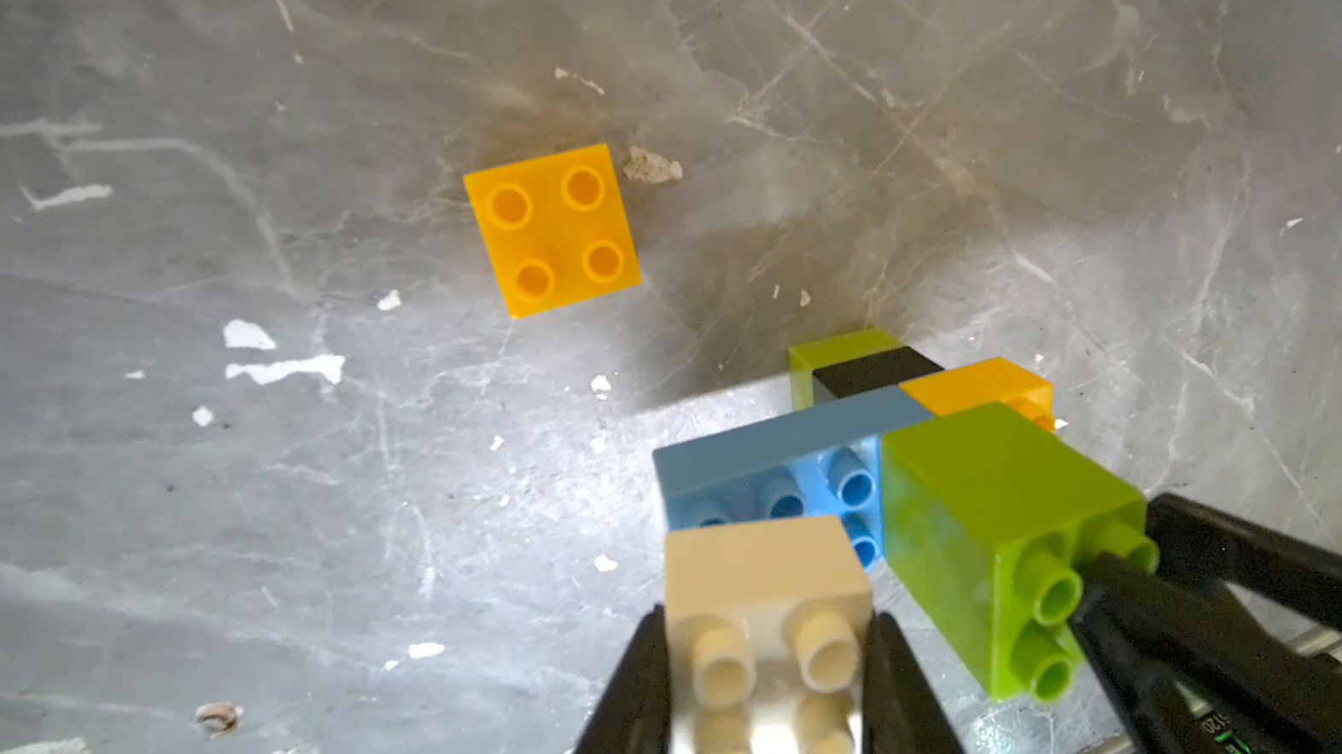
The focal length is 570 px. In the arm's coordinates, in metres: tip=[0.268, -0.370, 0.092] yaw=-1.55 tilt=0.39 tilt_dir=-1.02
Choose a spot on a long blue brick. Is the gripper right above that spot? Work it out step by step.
Long blue brick: at (793, 464)
Going straight down, the gripper lands at: (755, 650)
Offset right in the image ≈ 0.018 m
Offset up in the image ≈ 0.015 m
Image right, in the arm's axes = (cos(yaw), sin(yaw)) = (cos(-1.55), sin(-1.55)) = (0.021, -1.000)
Image up, in the arm's axes = (-sin(yaw), cos(yaw)) = (1.000, 0.021)
Move = offset right × image right + offset up × image up = 0.018 × (0.021, -1.000) + 0.015 × (1.000, 0.021) = (0.015, -0.018) m
New position = tip + move = (0.268, -0.370) + (0.015, -0.018) = (0.283, -0.388) m
Distance to move = √(0.015² + (-0.018)²) = 0.023 m
Lined up (within 0.02 m)? 0.023 ≥ 0.02, so no
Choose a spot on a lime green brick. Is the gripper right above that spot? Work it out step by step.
Lime green brick: at (1004, 507)
Going straight down, the gripper lands at: (755, 650)
Offset right in the image ≈ 0.043 m
Offset up in the image ≈ 0.019 m
Image right, in the arm's axes = (cos(yaw), sin(yaw)) = (cos(-1.55), sin(-1.55)) = (0.021, -1.000)
Image up, in the arm's axes = (-sin(yaw), cos(yaw)) = (1.000, 0.021)
Move = offset right × image right + offset up × image up = 0.043 × (0.021, -1.000) + 0.019 × (1.000, 0.021) = (0.020, -0.043) m
New position = tip + move = (0.268, -0.370) + (0.020, -0.043) = (0.288, -0.413) m
Distance to move = √(0.020² + (-0.043)²) = 0.047 m
Lined up (within 0.02 m)? 0.047 ≥ 0.02, so no
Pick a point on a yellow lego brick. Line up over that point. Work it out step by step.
Yellow lego brick: at (549, 208)
Going straight down, the gripper lands at: (755, 650)
Offset right in the image ≈ -0.026 m
Offset up in the image ≈ 0.064 m
Image right, in the arm's axes = (cos(yaw), sin(yaw)) = (cos(-1.55), sin(-1.55)) = (0.021, -1.000)
Image up, in the arm's axes = (-sin(yaw), cos(yaw)) = (1.000, 0.021)
Move = offset right × image right + offset up × image up = -0.026 × (0.021, -1.000) + 0.064 × (1.000, 0.021) = (0.063, 0.027) m
New position = tip + move = (0.268, -0.370) + (0.063, 0.027) = (0.331, -0.343) m
Distance to move = √(0.063² + 0.027²) = 0.069 m
Already lined up (within 0.02 m)? 0.069 ≥ 0.02, so no
